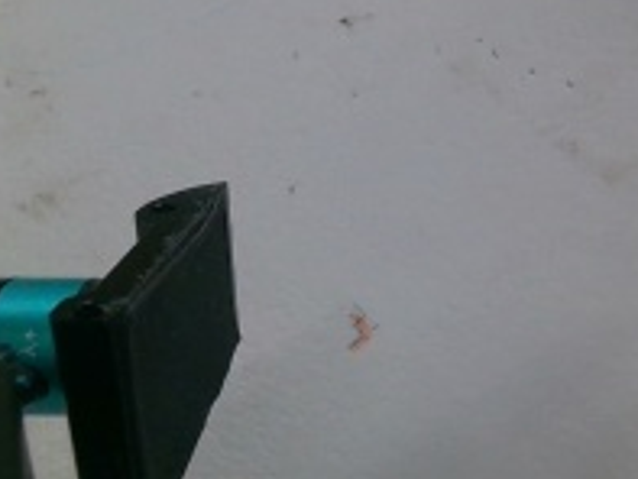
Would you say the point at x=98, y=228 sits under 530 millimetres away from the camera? yep
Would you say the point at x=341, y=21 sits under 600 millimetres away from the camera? yep
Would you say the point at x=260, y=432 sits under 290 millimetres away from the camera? yep
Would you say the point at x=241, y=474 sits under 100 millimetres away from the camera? nope
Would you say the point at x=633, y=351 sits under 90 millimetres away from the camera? nope
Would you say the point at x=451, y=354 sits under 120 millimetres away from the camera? nope
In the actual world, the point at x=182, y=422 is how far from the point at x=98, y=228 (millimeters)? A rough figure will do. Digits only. 137
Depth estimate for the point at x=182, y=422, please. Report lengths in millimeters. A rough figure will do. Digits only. 88
